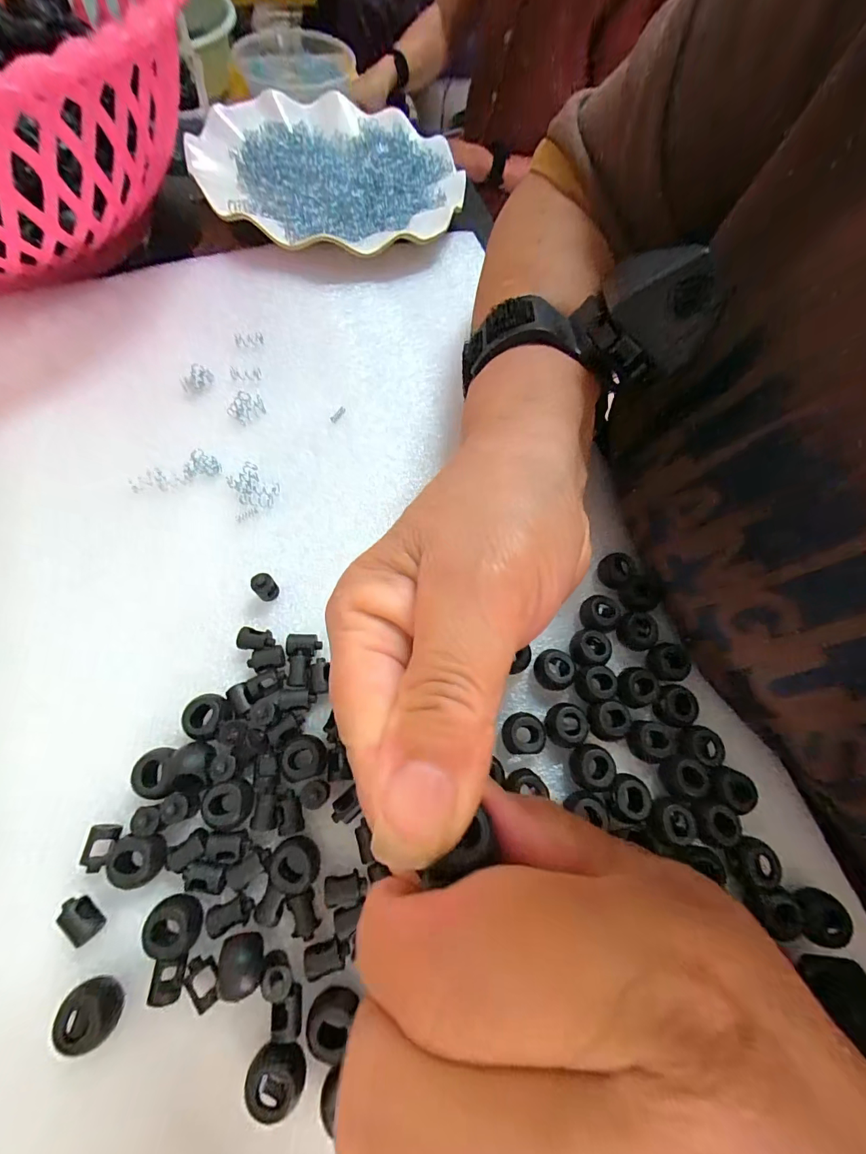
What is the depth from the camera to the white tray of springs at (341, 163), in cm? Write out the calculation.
Edge pixels: (183, 152), (466, 184)
Actual size parallel to the image plane ≈ 19.9 cm
Size in the image = √((466 - 183)² + (184 - 152)²) = 285 px
Focal length ≈ 430 px
Distance from the camera = focal length · actual size / size in the image = 430 · 19.9 / 285 = 30.0 cm
